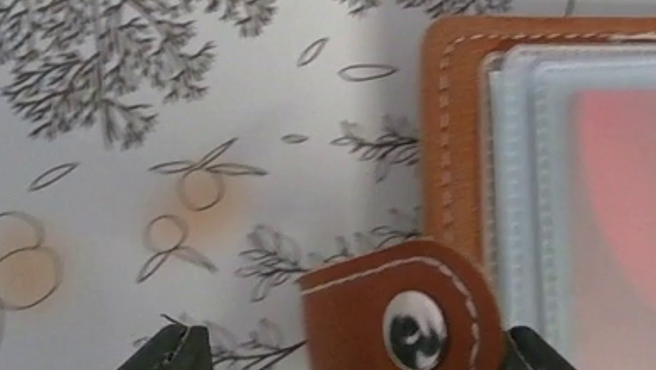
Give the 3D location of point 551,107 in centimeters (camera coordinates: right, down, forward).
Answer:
(3.8, -1.3, 12.2)

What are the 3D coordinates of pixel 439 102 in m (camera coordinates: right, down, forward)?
(0.017, -0.013, 0.114)

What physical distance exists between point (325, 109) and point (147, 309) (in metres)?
0.042

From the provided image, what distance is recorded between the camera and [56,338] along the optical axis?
0.387ft

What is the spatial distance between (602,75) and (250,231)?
6.2 cm

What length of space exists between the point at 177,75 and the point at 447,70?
0.043 meters

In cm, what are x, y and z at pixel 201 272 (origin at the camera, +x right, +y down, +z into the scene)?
(-2.0, 1.4, 12.0)

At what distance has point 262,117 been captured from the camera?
11.9 centimetres

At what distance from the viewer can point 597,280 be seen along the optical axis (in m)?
0.127

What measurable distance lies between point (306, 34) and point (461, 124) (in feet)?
0.095

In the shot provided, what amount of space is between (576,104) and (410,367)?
5.6cm

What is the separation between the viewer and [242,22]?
11.7 centimetres

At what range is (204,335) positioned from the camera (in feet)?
0.312

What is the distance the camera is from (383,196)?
0.400 ft

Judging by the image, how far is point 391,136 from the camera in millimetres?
121

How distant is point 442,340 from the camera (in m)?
0.090

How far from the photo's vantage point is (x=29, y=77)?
11.4 centimetres

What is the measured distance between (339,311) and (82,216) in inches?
1.78
